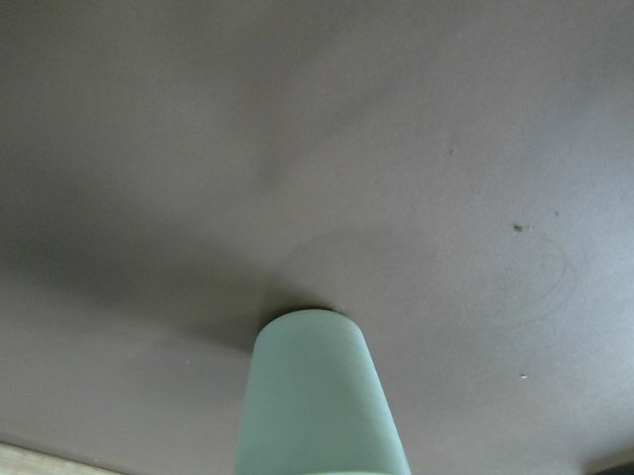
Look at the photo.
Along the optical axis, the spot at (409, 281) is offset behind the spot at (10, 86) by 7.1 cm.
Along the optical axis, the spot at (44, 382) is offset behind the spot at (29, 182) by 8.4 cm.
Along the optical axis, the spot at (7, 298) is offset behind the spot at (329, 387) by 3.0 cm.
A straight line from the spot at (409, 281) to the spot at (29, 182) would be 15.6 cm long.
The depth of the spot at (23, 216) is 16.9 cm.
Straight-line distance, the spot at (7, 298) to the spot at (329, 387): 14.5 cm.
